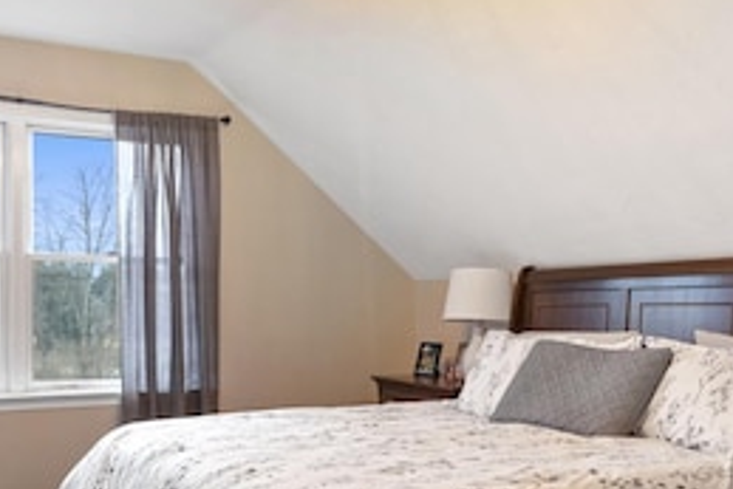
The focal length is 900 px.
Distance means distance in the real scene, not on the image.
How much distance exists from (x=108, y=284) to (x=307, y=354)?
1.16m

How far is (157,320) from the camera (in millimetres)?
4487

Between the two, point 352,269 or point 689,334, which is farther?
point 352,269

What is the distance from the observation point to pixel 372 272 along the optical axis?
536 cm

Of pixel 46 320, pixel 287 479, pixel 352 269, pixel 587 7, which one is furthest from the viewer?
pixel 352 269

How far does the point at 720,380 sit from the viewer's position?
2865 millimetres

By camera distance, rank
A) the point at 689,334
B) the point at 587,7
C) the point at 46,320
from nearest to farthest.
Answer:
the point at 587,7 → the point at 689,334 → the point at 46,320

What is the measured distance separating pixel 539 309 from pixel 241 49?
6.26ft

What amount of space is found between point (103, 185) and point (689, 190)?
9.23 feet

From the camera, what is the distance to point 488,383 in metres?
3.62

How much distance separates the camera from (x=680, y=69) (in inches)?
120

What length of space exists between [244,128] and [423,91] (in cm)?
133

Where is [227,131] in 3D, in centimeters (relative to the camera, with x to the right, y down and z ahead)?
(-74, -59, 488)

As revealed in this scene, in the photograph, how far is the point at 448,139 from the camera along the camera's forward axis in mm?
4124

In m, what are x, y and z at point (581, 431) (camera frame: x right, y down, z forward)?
(0.73, 0.64, 3.01)

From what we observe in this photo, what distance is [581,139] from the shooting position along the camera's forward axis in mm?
3607

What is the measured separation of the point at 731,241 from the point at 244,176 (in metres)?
2.51

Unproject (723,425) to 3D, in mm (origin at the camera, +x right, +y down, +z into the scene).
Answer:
(1084, 556, 2701)

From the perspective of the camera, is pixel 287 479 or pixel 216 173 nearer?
pixel 287 479

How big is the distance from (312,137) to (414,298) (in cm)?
129

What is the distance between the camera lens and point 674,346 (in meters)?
3.27

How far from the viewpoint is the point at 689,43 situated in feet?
9.66

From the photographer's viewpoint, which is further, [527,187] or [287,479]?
[527,187]
